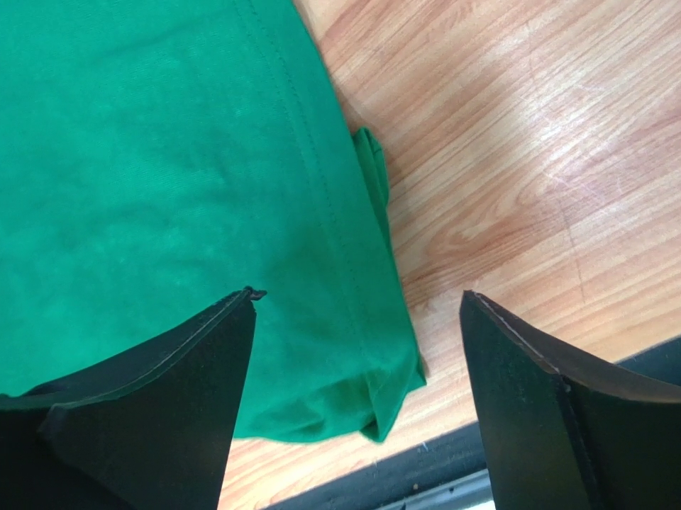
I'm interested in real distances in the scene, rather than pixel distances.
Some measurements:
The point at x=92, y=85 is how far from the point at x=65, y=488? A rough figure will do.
~7 inches
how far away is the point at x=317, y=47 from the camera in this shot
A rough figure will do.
~7 inches
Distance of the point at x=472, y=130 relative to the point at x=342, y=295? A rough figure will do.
~3 inches
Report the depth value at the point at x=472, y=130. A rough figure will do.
~6 inches
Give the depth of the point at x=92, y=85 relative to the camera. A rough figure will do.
~8 inches
